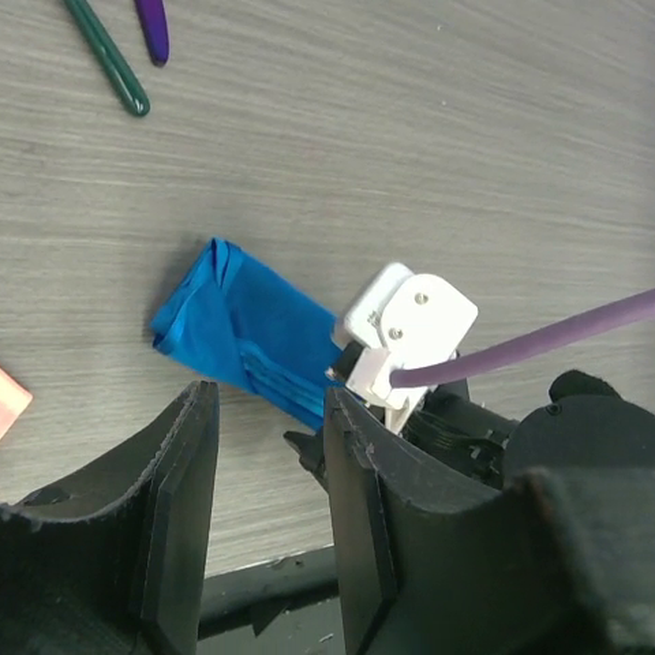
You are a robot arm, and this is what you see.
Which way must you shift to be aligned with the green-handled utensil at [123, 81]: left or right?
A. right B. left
B

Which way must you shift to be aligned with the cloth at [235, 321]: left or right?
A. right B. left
B

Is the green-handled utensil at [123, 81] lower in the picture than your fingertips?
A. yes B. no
B

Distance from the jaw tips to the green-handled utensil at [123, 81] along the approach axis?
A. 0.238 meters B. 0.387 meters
A

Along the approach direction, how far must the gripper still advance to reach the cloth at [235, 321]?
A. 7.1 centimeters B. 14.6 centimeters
B

